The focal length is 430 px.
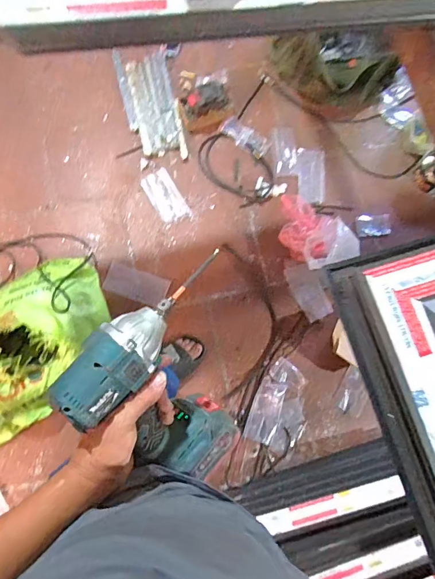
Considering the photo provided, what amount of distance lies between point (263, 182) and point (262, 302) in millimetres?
398

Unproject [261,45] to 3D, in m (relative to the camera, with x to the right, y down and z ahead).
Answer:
(0.160, -0.889, 1.555)

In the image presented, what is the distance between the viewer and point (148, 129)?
1.428m

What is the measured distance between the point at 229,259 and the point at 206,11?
87.7 cm

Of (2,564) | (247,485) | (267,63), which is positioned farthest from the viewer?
(267,63)

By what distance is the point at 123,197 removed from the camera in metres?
1.388

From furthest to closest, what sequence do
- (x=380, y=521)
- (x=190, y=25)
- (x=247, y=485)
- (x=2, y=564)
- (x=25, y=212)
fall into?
(x=25, y=212) → (x=247, y=485) → (x=380, y=521) → (x=190, y=25) → (x=2, y=564)

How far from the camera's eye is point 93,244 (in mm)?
1344

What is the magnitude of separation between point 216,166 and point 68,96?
22.66 inches

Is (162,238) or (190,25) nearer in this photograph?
(190,25)

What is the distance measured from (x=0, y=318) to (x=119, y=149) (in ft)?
2.212

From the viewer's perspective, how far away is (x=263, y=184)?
1406 mm

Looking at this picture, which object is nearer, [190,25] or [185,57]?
[190,25]

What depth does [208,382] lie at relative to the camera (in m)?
1.295

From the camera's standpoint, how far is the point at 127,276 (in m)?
1.323

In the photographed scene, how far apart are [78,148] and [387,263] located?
1.240 m

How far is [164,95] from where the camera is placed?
1450 mm

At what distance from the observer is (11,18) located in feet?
1.632

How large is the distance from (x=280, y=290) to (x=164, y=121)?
688 mm

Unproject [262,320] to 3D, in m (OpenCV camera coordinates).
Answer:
(0.140, 0.097, 1.331)

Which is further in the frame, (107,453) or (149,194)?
(149,194)

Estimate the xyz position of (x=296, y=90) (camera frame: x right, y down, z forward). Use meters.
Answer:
(0.275, -0.695, 1.487)

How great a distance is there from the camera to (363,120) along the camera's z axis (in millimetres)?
1490
